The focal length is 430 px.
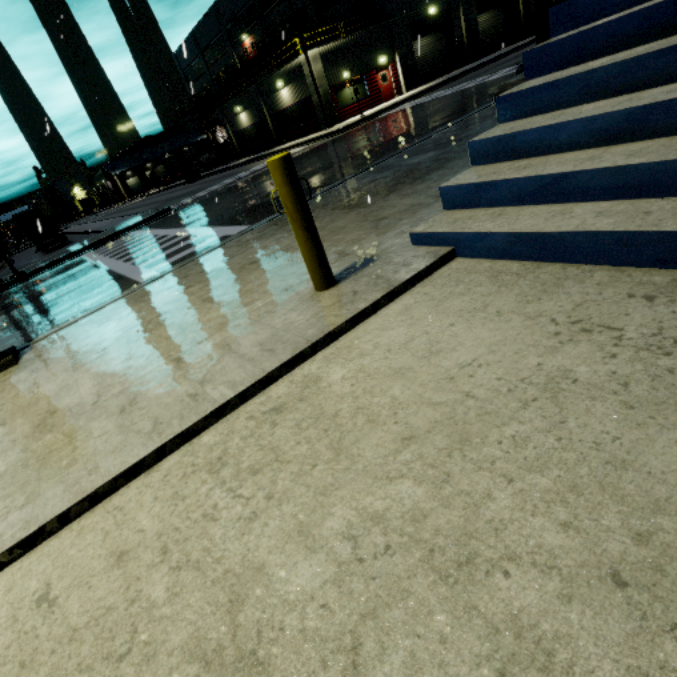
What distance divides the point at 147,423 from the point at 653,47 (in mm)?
4777

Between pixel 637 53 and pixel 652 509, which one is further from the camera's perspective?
pixel 637 53

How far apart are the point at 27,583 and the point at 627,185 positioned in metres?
4.39

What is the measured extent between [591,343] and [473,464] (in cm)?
100

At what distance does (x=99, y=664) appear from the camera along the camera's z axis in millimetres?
1566

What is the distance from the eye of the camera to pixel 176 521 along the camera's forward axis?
2.12m

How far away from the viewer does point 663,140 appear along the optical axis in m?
3.22

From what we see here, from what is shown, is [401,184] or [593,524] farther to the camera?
[401,184]

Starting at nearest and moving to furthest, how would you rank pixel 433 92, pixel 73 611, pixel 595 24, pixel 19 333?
pixel 73 611, pixel 595 24, pixel 19 333, pixel 433 92

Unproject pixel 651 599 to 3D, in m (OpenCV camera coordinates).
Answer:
(0.90, 0.76, 1.27)

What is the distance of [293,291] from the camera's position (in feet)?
14.0

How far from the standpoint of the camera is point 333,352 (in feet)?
10.3

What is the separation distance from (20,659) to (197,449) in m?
1.26

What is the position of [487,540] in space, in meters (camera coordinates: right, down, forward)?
(0.54, 0.74, 1.56)

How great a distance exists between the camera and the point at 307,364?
3.11m

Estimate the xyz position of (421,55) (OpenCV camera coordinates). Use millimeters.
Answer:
(6561, -22826, 36379)

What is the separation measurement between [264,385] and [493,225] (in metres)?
2.23

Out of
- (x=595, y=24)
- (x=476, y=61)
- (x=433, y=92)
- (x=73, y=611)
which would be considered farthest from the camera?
(x=476, y=61)

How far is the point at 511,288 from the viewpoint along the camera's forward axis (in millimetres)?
3111

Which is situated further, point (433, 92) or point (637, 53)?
point (433, 92)

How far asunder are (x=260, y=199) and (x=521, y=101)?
34.0ft

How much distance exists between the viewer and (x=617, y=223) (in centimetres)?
289

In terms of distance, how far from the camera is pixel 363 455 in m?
2.13
